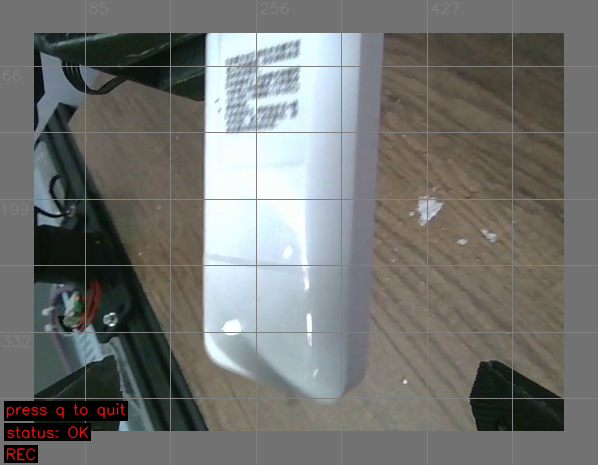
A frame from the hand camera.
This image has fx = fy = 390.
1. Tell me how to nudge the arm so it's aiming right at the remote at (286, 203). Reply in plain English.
In the wrist camera view, aligning the jaws with the remote at (286, 203) takes a move of 0.6 cm to the left and 3.8 cm up.
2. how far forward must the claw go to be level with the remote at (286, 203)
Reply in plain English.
In the gripper's forward direction, the gap from the tips to the remote at (286, 203) measures 2.4 cm.
